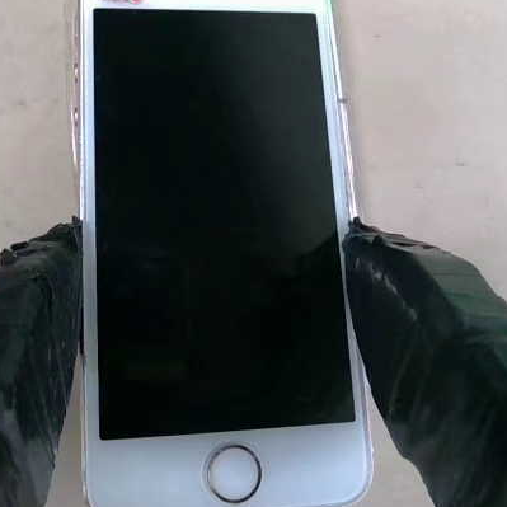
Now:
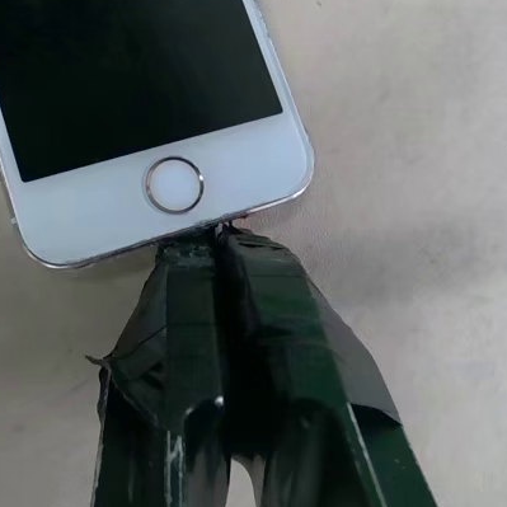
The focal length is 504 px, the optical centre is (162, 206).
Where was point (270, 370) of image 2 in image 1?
on the gripper
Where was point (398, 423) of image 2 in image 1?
on the gripper
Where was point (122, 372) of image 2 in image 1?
on the gripper
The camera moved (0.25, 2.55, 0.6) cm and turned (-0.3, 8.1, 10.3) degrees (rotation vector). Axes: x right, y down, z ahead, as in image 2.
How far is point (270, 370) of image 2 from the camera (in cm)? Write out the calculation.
Match in image 1: it moves with the camera, so can't triangulate
Depth ≈ 6.0 cm
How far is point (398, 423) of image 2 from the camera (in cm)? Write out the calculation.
Match in image 1: it moves with the camera, so can't triangulate
Depth ≈ 5.9 cm
